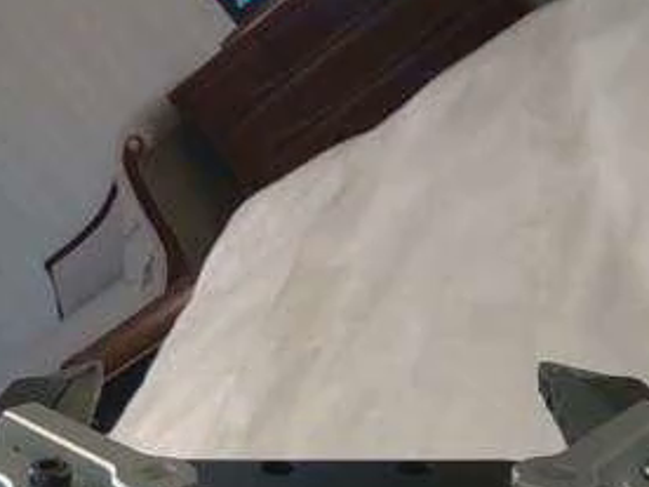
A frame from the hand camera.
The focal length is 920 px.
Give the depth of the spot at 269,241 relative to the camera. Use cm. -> 129.7
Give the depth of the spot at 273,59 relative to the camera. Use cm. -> 304.4
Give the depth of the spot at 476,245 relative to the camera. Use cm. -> 77.7
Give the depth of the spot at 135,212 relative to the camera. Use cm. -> 330.1
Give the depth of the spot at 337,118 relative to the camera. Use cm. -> 310.5
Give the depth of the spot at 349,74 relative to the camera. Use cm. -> 303.4
